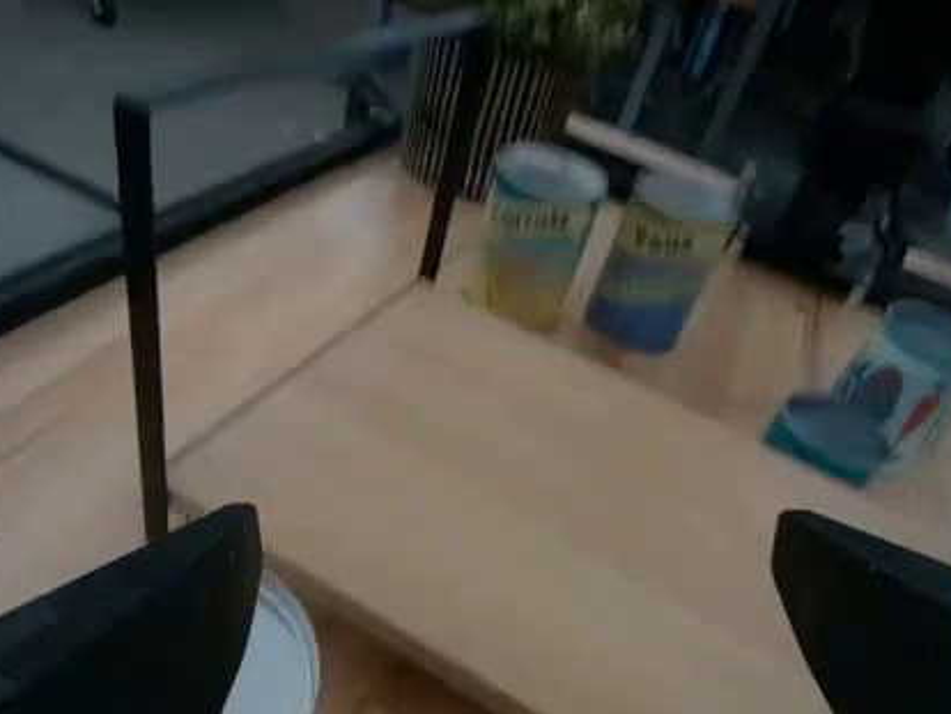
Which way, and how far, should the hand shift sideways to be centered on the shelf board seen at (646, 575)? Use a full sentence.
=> Seen from the wrist camera, the shelf board seen at (646, 575) is offset from the fingertips by 0.059m right.
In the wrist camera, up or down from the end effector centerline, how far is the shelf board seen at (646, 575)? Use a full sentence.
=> The gripper-frame vertical offset from the gripper line to the shelf board seen at (646, 575) comes out to 0.100m down.
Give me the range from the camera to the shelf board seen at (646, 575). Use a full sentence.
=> The shelf board seen at (646, 575) appears at a camera distance of 0.291m.
